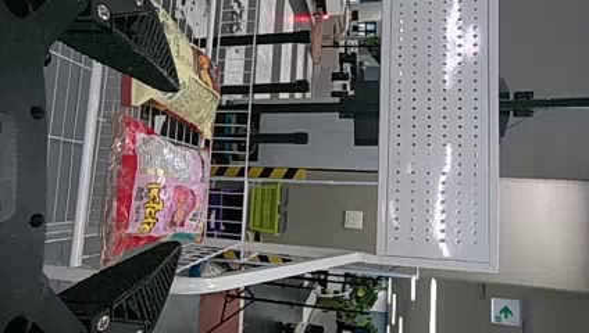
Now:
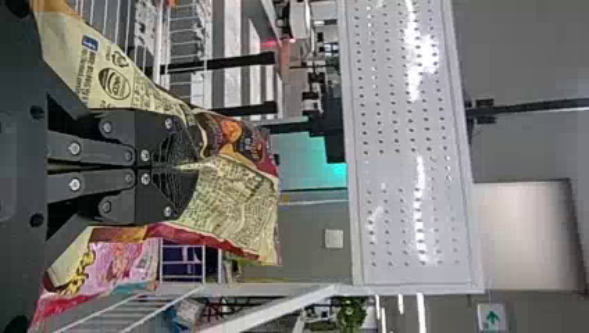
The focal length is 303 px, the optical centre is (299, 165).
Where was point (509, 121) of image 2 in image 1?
[547, 116]
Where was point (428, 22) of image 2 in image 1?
[472, 13]
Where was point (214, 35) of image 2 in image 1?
[250, 9]
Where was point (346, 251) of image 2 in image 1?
[366, 231]
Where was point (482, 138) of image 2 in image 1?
[517, 131]
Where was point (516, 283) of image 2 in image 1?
[534, 280]
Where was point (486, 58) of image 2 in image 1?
[532, 47]
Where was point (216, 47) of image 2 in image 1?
[250, 23]
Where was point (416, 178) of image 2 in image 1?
[444, 162]
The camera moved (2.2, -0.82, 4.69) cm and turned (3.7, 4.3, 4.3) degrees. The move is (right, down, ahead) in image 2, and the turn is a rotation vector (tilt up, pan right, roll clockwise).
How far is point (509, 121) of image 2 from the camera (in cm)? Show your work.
Match in image 1: (547, 116)
Lens distortion: small
Corrected for the turn = (547, 116) rotated by (-3.7, -4.3, -4.3) degrees = (506, 122)
Disparity in x = 506 − 509 = -3 px, too small to triangulate
Estimated depth ≈ 252.6 cm
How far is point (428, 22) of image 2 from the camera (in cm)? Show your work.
Match in image 1: (472, 13)
Lens distortion: small
Corrected for the turn = (472, 13) rotated by (-3.7, -4.3, -4.3) degrees = (428, 31)
Disparity in y = 31 − 22 = 9 px, too small to triangulate
Estimated depth ≈ 53.1 cm
